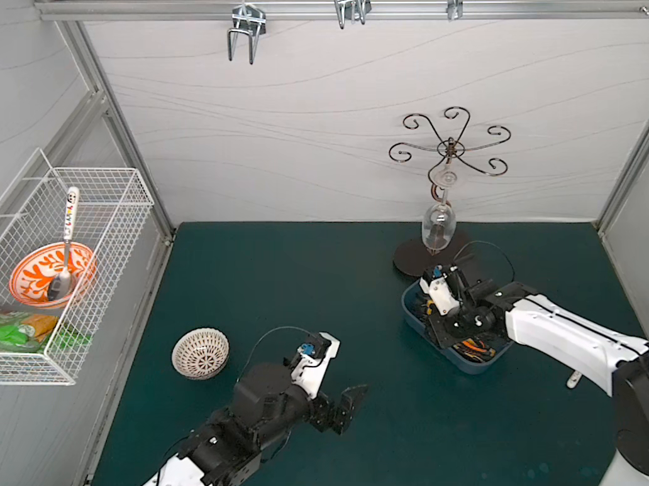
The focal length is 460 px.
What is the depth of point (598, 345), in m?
0.537
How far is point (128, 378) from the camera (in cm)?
96.0
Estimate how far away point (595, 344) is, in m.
0.539
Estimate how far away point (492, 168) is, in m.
0.893
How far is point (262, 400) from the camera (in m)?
0.576
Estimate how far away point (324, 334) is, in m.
0.697
